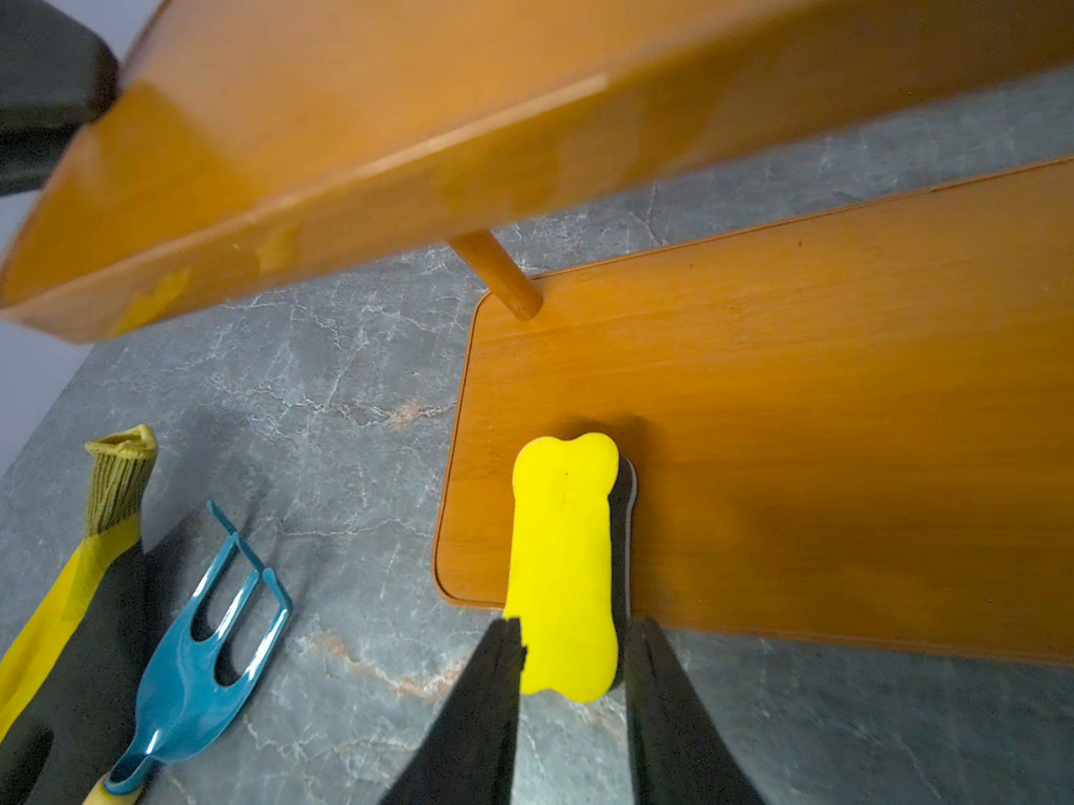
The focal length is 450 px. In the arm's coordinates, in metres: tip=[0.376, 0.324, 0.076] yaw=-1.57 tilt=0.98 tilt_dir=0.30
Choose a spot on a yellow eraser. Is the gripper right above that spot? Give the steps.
Yellow eraser: at (566, 473)
Spot straight below the gripper: (616, 645)
Gap right in the image ≈ -0.016 m
Gap up in the image ≈ 0.047 m
Image right, in the arm's axes = (cos(yaw), sin(yaw)) = (cos(-1.57), sin(-1.57)) = (0.001, -1.000)
Image up, in the arm's axes = (-sin(yaw), cos(yaw)) = (1.000, 0.001)
Move = gap right × image right + gap up × image up = -0.016 × (0.001, -1.000) + 0.047 × (1.000, 0.001) = (0.047, 0.016) m
New position = tip + move = (0.376, 0.324) + (0.047, 0.016) = (0.423, 0.340) m
Distance to move = √(0.047² + 0.016²) = 0.050 m
Lined up (within 0.02 m)? 0.050 ≥ 0.02, so no
